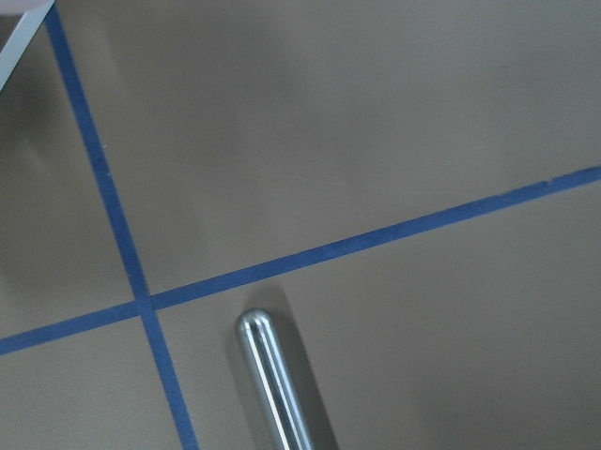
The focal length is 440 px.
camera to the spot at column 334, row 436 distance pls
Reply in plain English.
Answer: The spot at column 334, row 436 is at a depth of 27.9cm.
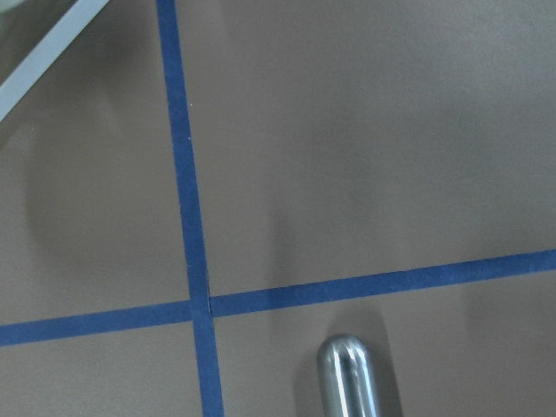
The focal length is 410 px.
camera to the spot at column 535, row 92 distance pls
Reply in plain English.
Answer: The spot at column 535, row 92 is at a depth of 20.6cm.
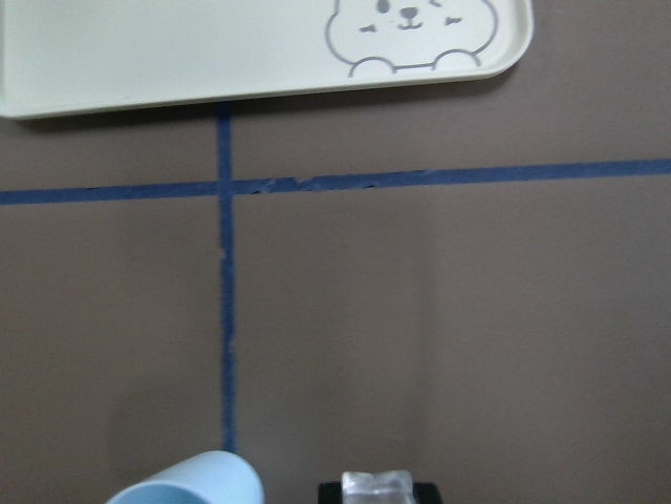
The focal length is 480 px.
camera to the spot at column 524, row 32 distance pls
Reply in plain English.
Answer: The spot at column 524, row 32 is at a depth of 31.1cm.
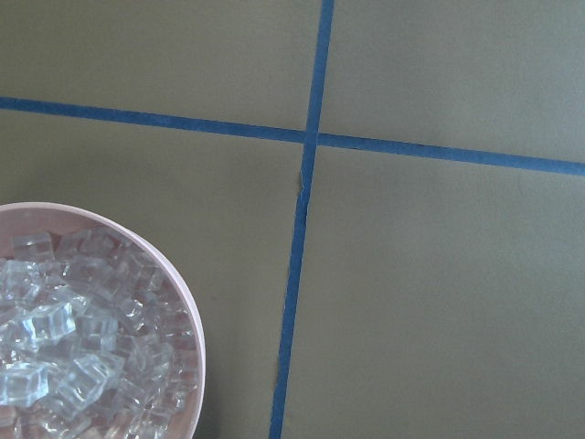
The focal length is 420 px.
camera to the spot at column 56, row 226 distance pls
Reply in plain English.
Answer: The spot at column 56, row 226 is at a depth of 29.2cm.
